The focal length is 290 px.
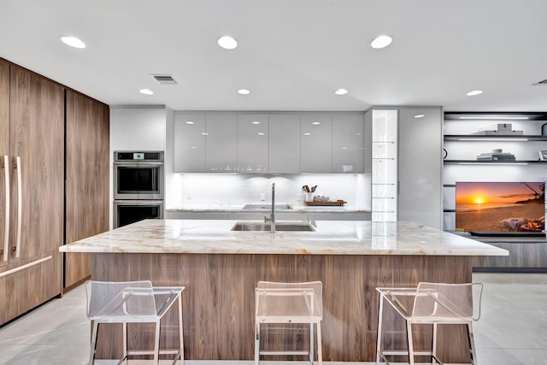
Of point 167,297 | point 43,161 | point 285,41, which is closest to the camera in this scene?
point 167,297

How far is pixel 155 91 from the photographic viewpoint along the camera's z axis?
11.3 feet

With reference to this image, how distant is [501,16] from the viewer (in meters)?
1.83

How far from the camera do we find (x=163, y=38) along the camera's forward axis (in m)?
2.16

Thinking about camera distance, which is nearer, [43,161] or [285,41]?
[285,41]

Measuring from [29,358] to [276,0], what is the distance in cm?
298

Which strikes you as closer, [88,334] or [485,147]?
[88,334]

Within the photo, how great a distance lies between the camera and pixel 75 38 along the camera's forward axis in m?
2.14

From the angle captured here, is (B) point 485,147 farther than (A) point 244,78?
Yes

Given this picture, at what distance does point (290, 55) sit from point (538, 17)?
64.7 inches

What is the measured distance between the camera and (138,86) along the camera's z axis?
10.7 feet

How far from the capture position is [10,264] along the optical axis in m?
2.58

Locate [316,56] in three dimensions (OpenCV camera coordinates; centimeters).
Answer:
(36, -106, 245)

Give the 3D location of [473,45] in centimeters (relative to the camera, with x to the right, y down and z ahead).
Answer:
(152, -104, 222)

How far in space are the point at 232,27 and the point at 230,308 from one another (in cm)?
192

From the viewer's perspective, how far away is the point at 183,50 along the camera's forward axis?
2344mm

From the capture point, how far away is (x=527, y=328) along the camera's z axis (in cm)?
263

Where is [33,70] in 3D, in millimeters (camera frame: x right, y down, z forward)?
(-2300, -1074, 2799)

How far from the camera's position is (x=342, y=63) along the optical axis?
8.48ft

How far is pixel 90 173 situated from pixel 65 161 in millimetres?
415

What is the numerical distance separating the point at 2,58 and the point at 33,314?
2359mm

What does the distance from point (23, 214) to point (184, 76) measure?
1995mm

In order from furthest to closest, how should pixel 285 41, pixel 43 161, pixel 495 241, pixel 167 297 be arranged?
pixel 495 241
pixel 43 161
pixel 285 41
pixel 167 297
